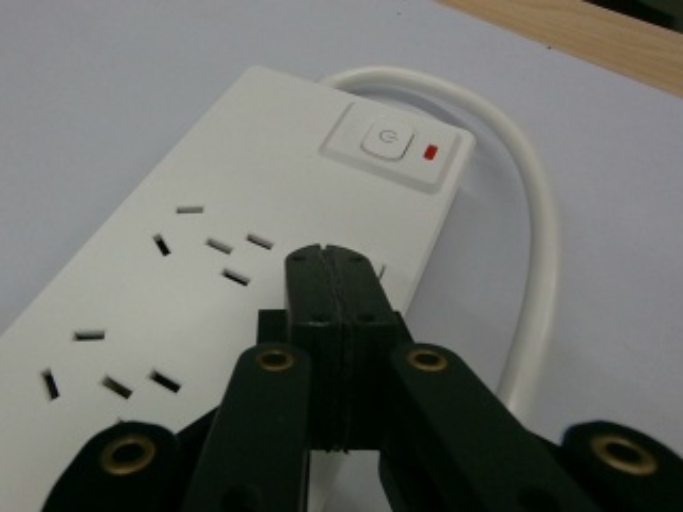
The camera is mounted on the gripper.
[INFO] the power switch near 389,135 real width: 13 mm
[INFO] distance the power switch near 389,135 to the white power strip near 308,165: 27 mm
